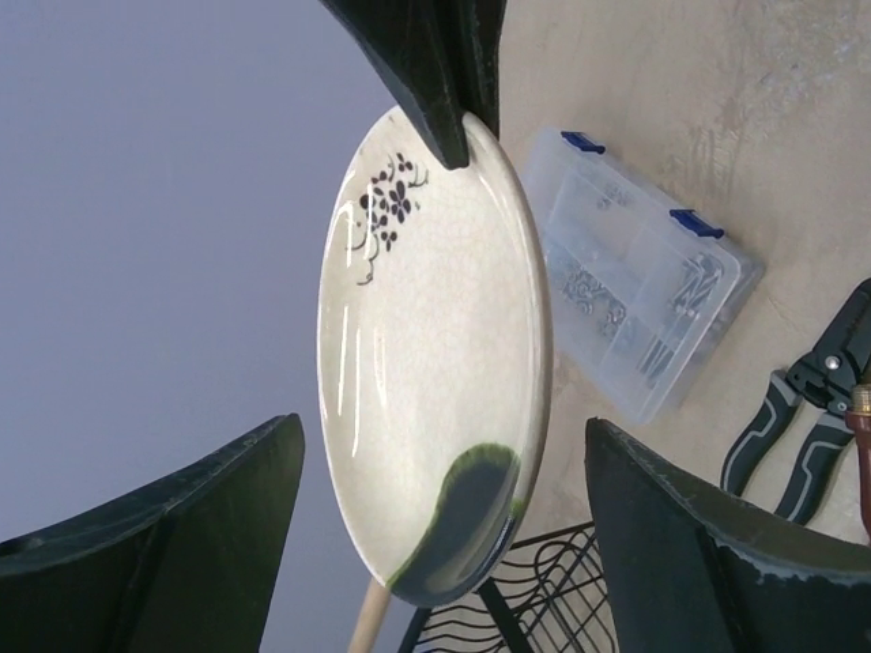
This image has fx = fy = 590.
Query: Looking at this photo's reflection in a mirror, which side of the picture is the pliers at pixel [822, 377] on, left or right?
Result: left
Query: If air were blown at the pliers at pixel [822, 377] from the photo's middle outward, which way would the pliers at pixel [822, 377] be pushed, right or left?
Result: right
